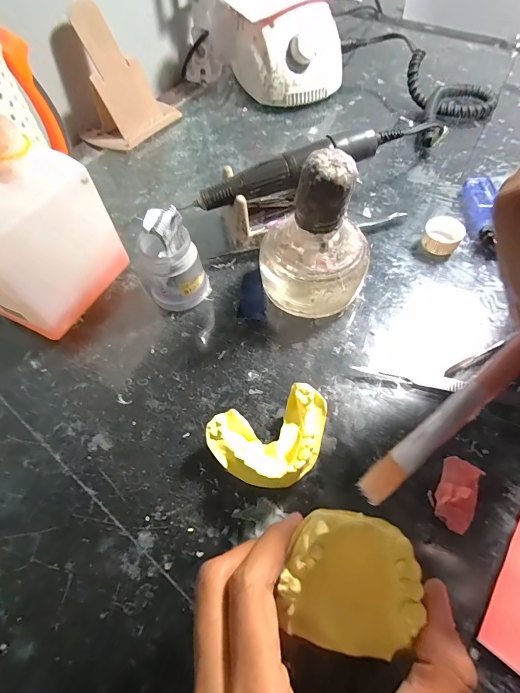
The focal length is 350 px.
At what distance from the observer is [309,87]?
0.391 m

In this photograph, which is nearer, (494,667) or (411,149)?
(494,667)

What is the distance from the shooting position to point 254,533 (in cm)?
19.0

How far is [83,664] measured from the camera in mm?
168

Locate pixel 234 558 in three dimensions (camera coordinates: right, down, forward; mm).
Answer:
(-10, 88, 145)

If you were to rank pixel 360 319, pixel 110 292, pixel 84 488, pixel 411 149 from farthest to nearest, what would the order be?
pixel 411 149 > pixel 110 292 > pixel 360 319 > pixel 84 488

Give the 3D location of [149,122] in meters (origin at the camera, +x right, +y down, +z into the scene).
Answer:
(-0.126, -0.254, 0.400)

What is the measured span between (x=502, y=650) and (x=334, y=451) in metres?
0.112

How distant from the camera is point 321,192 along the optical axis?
19.0 centimetres

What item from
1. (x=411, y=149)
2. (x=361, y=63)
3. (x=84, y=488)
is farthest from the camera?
(x=361, y=63)

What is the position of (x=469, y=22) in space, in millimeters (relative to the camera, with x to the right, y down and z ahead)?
(570, -878, 949)

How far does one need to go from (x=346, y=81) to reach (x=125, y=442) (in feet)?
1.645

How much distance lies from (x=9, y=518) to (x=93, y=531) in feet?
0.171

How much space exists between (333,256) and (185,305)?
0.381ft

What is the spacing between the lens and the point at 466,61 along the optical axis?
1.505ft

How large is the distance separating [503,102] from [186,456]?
491mm

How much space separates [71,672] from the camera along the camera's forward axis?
6.57 inches

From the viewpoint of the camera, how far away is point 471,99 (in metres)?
0.389

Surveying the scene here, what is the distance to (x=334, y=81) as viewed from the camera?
1.315ft

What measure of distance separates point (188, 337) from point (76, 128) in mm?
323

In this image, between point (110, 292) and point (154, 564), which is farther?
point (110, 292)

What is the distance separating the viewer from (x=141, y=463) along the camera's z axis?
8.44 inches

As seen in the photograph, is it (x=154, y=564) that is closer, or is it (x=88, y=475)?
(x=154, y=564)
